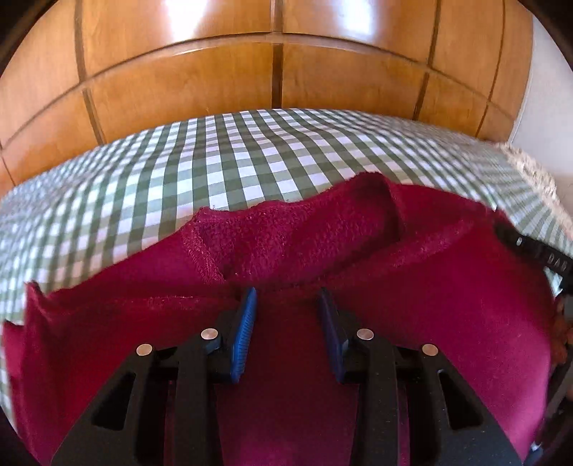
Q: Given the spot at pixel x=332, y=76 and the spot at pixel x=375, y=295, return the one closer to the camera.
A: the spot at pixel x=375, y=295
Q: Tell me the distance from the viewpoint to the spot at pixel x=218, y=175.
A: 18.9 cm
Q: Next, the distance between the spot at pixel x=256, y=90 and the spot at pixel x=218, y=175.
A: 28.0 cm
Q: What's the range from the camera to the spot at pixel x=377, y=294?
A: 11.1 cm
